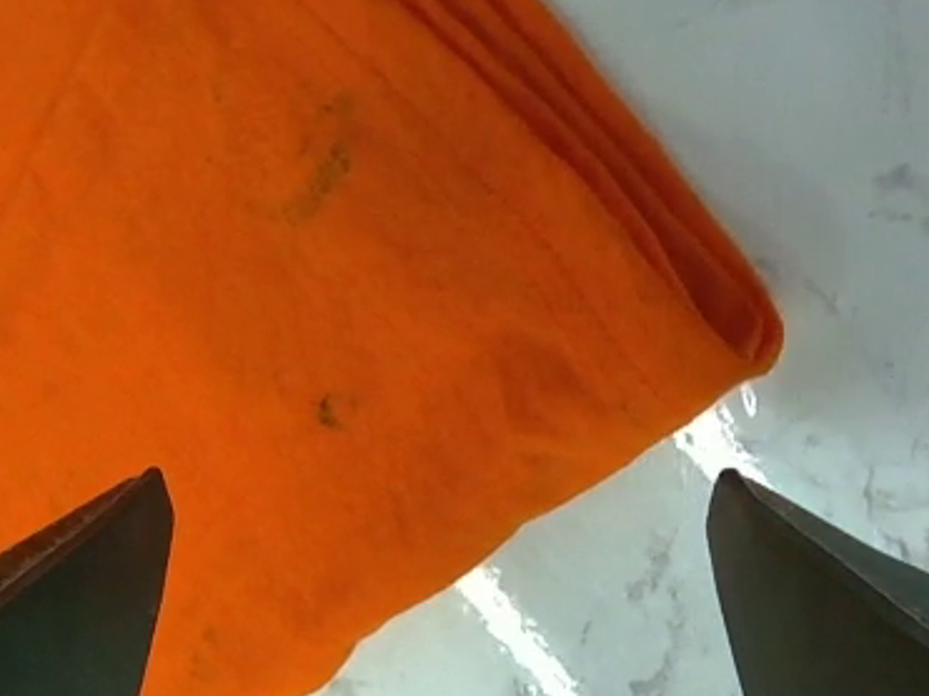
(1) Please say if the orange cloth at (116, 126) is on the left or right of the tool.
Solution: left
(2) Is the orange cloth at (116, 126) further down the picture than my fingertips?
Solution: no
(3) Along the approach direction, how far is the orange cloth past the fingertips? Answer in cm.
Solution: about 8.2 cm
